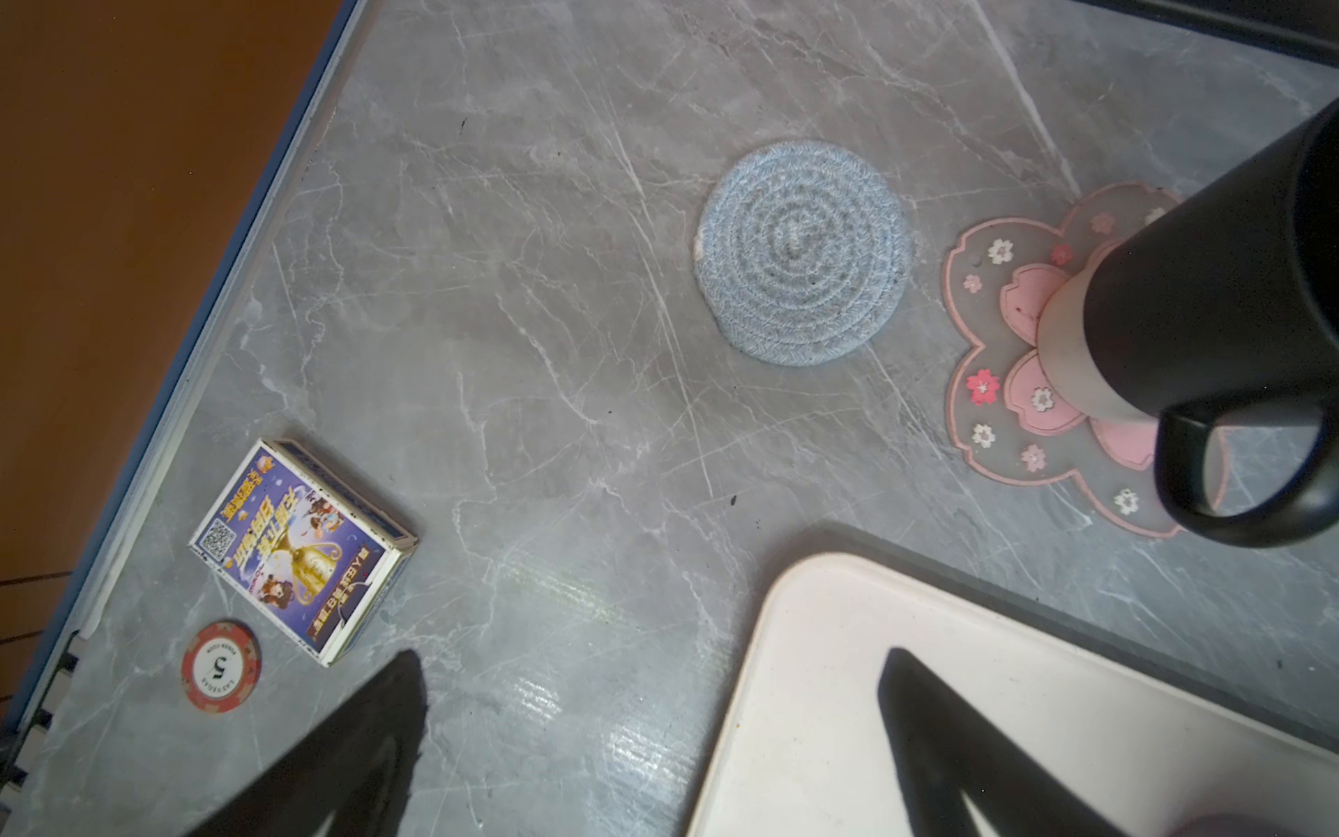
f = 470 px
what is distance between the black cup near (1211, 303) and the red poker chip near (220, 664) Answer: 42.0 cm.
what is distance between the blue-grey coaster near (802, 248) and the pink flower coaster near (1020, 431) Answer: 12.9 cm.
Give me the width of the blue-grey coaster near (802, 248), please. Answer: 10.4 cm.
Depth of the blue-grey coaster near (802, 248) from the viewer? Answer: 23.2 cm.
